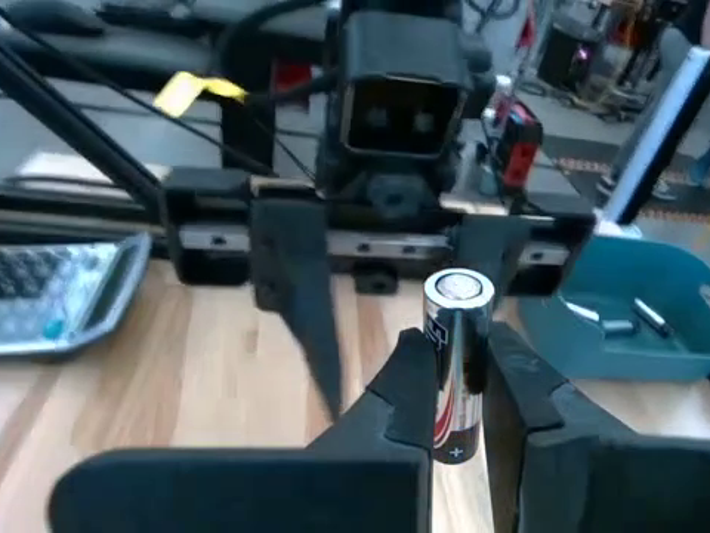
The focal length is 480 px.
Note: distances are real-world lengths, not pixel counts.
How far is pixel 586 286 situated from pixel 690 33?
7.494 ft

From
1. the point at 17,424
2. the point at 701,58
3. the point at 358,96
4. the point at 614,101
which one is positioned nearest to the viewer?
the point at 358,96

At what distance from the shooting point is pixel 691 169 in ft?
10.446

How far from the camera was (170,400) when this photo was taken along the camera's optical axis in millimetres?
355

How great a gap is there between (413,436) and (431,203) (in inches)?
5.94

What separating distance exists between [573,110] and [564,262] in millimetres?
4453

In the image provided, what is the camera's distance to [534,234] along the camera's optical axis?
0.202 meters

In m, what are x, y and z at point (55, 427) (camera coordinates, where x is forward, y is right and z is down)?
(0.328, -0.196, 0.106)

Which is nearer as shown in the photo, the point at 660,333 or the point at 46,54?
the point at 660,333

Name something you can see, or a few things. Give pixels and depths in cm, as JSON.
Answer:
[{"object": "battery", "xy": [453, 348], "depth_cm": 9.2}]

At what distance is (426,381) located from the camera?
0.077 meters

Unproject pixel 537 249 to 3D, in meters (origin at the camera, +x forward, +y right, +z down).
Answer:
(0.205, 0.081, -0.008)

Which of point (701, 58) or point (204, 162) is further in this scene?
point (701, 58)

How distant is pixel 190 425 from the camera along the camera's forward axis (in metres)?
0.341

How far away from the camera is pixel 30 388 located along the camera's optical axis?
0.348 m

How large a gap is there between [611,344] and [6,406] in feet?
1.692

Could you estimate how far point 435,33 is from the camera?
6.61 inches

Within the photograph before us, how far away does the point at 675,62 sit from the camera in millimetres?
2124
